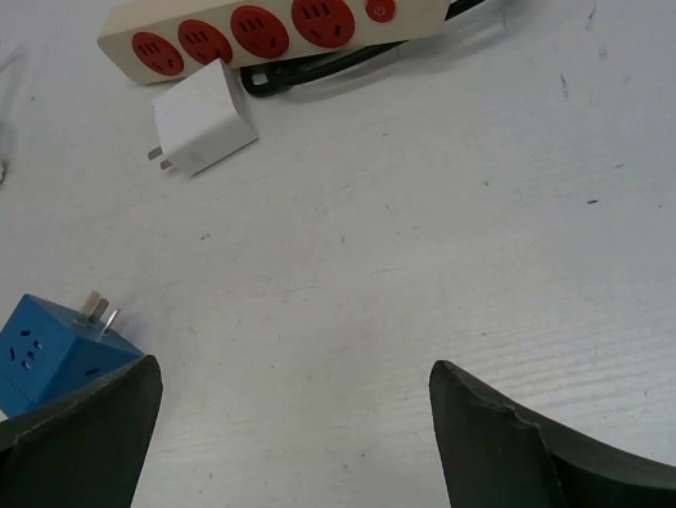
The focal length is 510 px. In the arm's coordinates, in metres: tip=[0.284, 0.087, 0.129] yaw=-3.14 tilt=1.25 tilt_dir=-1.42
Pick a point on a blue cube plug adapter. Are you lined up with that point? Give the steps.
Blue cube plug adapter: pixel (52, 354)
Going straight down, the gripper lands at: (394, 419)
Offset right in the picture ≈ -0.169 m
Offset up in the picture ≈ 0.033 m
Picture right, in the arm's axes = (cos(yaw), sin(yaw)) = (cos(-3.14), sin(-3.14)) = (-1.000, -0.002)
Picture up, in the arm's axes = (-sin(yaw), cos(yaw)) = (0.002, -1.000)
Move = offset right × picture right + offset up × picture up = -0.169 × (-1.000, -0.002) + 0.033 × (0.002, -1.000) = (0.169, -0.033) m
Goal = tip + move = (0.284, 0.087) + (0.169, -0.033) = (0.453, 0.054) m
Distance to move = √(0.169² + (-0.033)²) = 0.172 m
Lined up (within 0.02 m)? 0.172 ≥ 0.02, so no
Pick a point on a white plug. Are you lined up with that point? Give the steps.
White plug: pixel (202, 118)
Going straight down, the gripper lands at: (394, 419)
Offset right in the picture ≈ -0.104 m
Offset up in the picture ≈ 0.184 m
Picture right, in the arm's axes = (cos(yaw), sin(yaw)) = (cos(-3.14), sin(-3.14)) = (-1.000, -0.002)
Picture up, in the arm's axes = (-sin(yaw), cos(yaw)) = (0.002, -1.000)
Move = offset right × picture right + offset up × picture up = -0.104 × (-1.000, -0.002) + 0.184 × (0.002, -1.000) = (0.104, -0.184) m
Goal = tip + move = (0.284, 0.087) + (0.104, -0.184) = (0.388, -0.097) m
Distance to move = √(0.104² + (-0.184)²) = 0.211 m
Lined up (within 0.02 m)? 0.211 ≥ 0.02, so no
